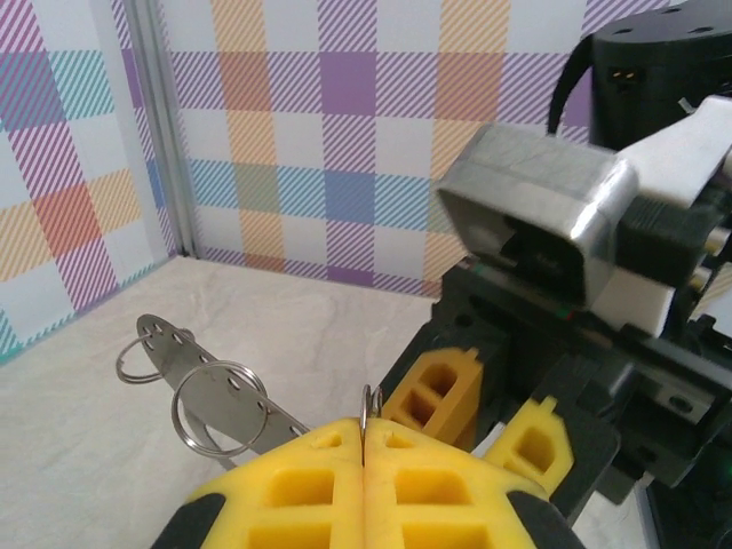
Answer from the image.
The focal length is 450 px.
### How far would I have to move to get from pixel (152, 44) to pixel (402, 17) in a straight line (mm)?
roughly 403 millimeters

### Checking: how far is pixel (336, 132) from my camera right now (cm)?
70.9 centimeters, roughly.

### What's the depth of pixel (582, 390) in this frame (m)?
Depth: 0.128 meters.

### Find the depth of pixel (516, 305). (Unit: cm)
About 15.1 centimeters.

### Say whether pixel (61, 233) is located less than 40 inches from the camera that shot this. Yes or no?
yes

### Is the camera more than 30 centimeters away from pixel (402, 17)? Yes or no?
yes

